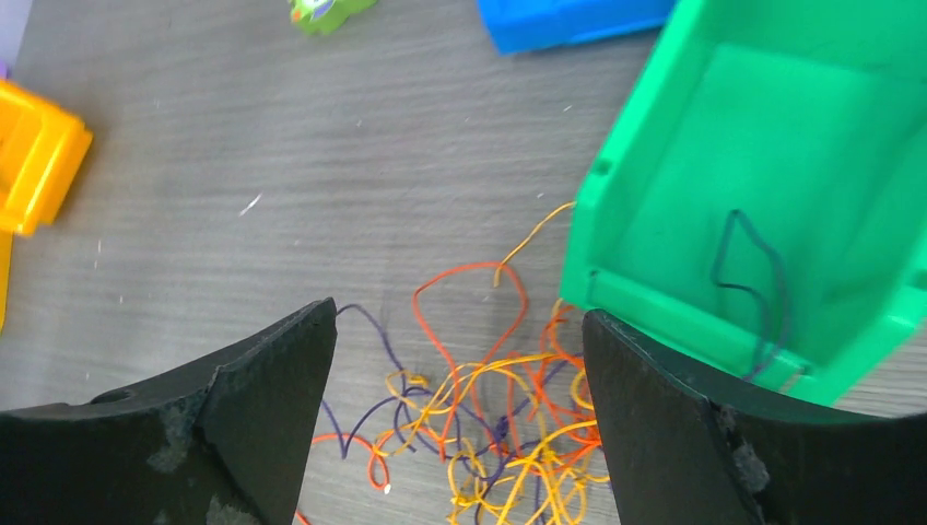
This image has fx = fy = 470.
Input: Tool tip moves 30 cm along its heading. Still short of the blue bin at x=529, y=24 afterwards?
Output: no
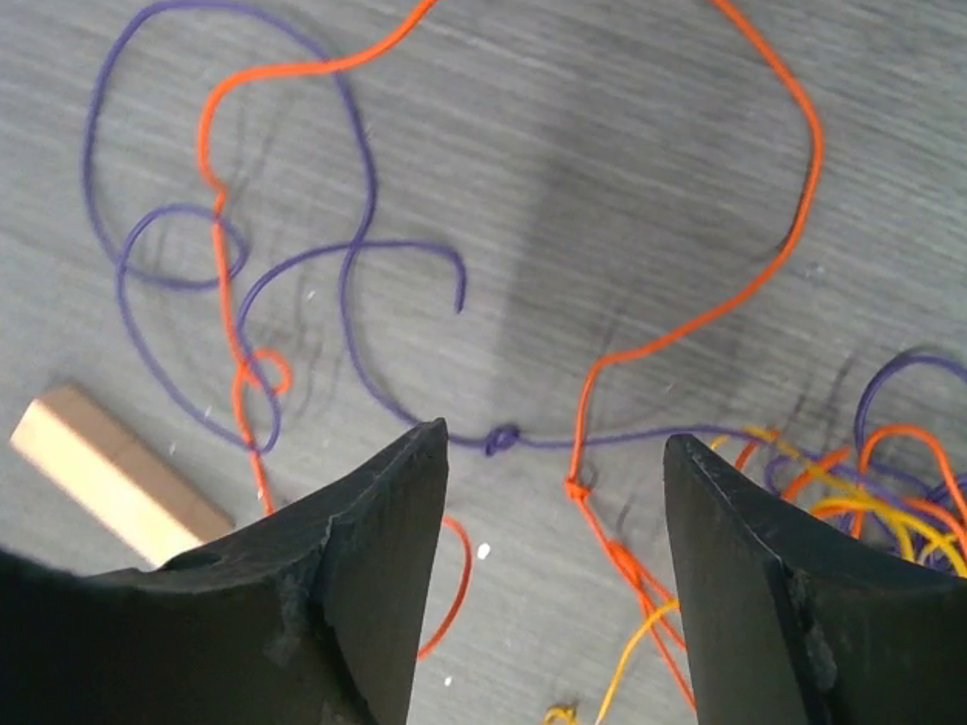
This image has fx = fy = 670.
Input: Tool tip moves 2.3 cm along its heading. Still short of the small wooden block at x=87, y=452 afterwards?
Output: yes
